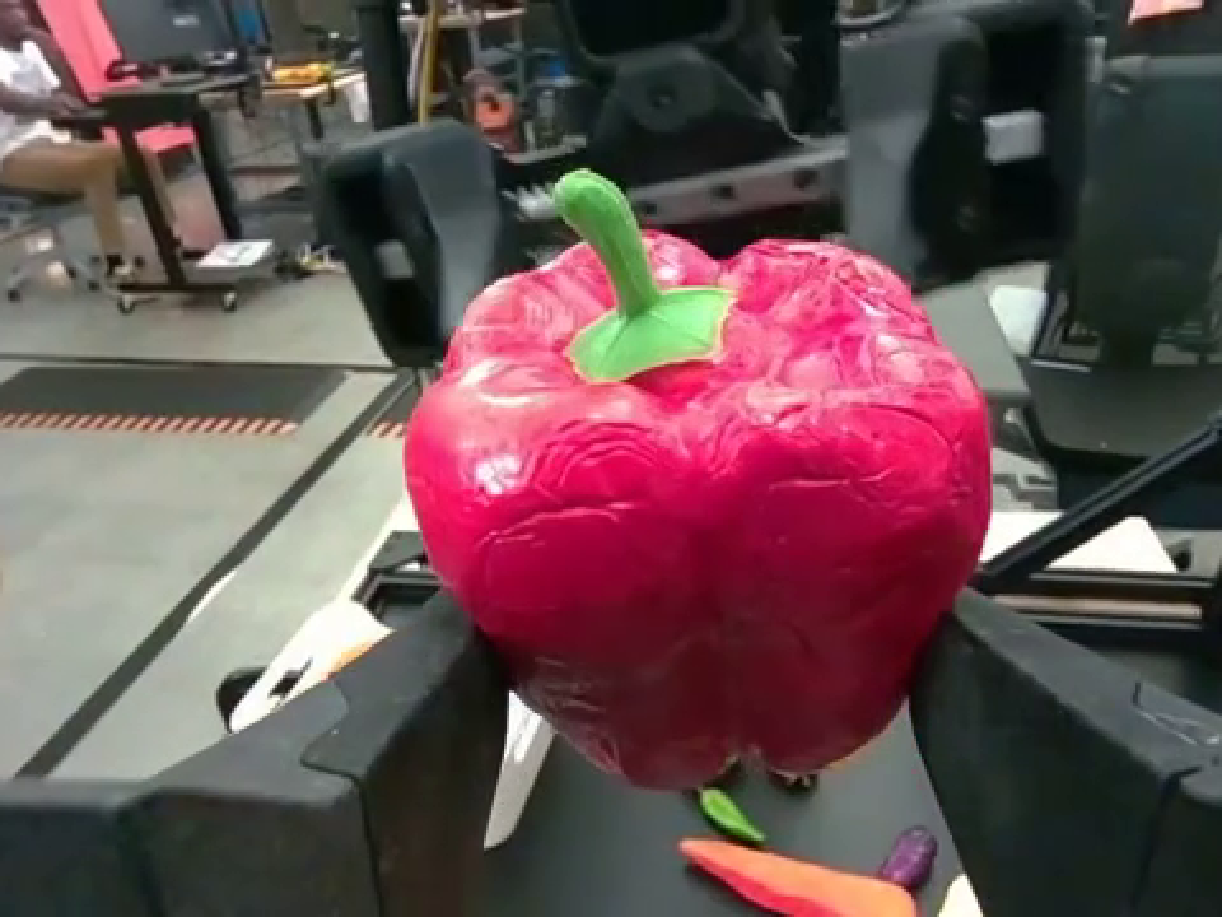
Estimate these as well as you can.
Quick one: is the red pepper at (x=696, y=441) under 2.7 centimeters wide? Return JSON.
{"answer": false}

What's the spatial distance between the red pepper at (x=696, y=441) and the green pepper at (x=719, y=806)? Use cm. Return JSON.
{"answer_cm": 52.2}

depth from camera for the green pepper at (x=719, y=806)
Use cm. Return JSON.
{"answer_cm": 54.9}

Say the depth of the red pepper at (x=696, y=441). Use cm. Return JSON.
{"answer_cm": 8.3}

